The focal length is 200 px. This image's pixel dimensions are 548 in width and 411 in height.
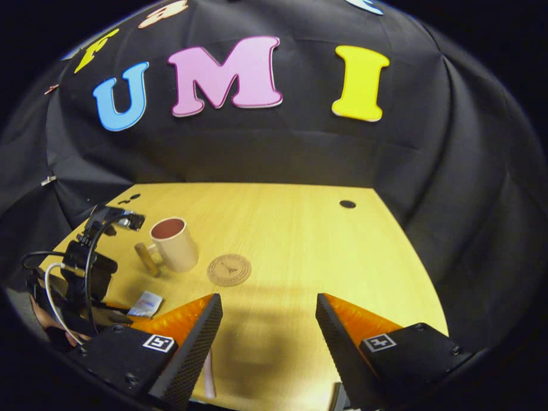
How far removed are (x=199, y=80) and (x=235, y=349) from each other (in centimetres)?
73.7

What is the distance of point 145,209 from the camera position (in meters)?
0.552

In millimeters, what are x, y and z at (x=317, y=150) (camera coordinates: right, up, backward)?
(143, 205, -596)

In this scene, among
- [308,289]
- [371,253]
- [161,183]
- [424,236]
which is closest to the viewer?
[308,289]

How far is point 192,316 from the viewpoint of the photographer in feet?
0.316

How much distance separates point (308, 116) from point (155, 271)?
606 millimetres

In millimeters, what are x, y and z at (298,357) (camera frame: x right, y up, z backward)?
(36, -218, -170)

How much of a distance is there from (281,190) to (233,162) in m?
0.209

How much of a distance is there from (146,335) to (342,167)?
67.5 centimetres

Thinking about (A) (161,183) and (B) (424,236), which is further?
(A) (161,183)

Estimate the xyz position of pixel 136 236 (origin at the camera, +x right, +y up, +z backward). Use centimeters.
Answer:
(-38.8, -9.7, -43.5)

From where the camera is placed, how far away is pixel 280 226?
454 millimetres

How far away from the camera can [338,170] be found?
631 mm

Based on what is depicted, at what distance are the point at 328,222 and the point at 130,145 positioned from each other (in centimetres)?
82.1

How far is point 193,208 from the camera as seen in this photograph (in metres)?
0.546

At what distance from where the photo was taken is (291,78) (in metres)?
0.446

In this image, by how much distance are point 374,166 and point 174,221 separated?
63.7 centimetres

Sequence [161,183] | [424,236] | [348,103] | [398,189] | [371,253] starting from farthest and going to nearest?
[161,183] > [398,189] > [424,236] > [348,103] > [371,253]

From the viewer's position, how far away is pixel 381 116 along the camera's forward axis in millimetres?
481

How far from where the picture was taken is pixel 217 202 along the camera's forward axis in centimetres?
57.9

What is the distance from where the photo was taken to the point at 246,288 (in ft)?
0.942

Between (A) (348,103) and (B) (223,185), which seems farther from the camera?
(B) (223,185)

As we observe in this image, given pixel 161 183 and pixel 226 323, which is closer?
pixel 226 323
